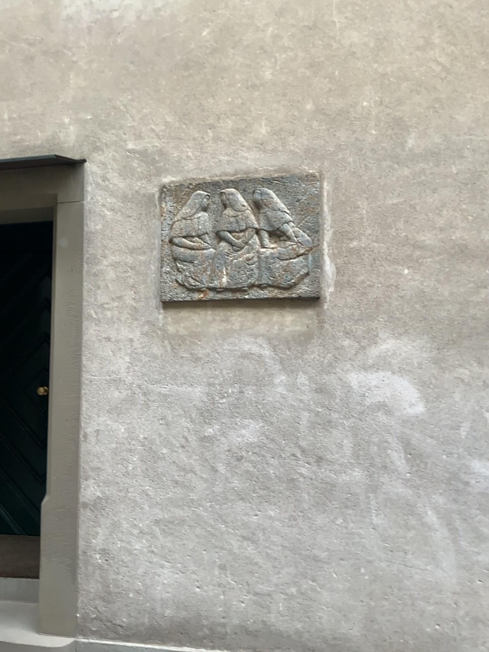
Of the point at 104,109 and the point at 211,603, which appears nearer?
the point at 211,603

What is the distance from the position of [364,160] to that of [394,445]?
1302 millimetres

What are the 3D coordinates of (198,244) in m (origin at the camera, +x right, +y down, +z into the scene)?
(-0.21, -0.36, 2.59)

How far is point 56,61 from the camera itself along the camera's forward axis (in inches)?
114

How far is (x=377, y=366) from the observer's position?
7.91ft

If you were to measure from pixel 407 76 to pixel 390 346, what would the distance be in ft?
4.11

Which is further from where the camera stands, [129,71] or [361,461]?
[129,71]

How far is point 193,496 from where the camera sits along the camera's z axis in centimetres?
253

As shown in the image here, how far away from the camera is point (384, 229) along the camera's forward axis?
2.46 m

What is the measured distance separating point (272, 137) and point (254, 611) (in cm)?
220

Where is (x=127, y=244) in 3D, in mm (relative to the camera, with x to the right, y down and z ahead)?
(-580, -372, 2703)

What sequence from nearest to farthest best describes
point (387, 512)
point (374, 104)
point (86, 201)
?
point (387, 512) < point (374, 104) < point (86, 201)

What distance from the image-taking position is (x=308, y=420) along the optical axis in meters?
2.46

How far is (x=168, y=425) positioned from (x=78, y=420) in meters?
0.46

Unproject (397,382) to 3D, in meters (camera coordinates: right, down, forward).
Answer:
(0.68, 0.28, 2.39)

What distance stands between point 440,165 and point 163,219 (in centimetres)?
131

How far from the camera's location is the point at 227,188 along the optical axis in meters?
2.60

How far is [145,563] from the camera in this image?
8.36 feet

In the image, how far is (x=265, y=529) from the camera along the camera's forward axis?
2.45 meters

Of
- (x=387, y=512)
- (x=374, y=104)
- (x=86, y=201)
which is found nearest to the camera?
(x=387, y=512)

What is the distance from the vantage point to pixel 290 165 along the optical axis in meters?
2.58

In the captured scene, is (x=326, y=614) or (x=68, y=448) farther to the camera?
(x=68, y=448)

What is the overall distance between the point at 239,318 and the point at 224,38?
1.41 meters
